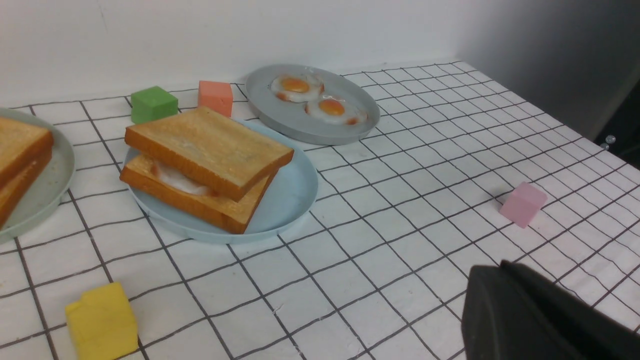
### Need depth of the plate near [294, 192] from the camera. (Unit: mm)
Roughly 501 millimetres

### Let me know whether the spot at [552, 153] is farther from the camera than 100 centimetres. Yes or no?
No

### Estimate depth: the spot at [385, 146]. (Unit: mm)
Roughly 650 millimetres

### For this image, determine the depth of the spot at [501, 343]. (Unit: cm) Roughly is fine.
Roughly 9 centimetres

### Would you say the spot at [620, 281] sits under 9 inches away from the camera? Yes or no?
No

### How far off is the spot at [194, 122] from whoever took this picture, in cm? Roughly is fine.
Roughly 46 centimetres

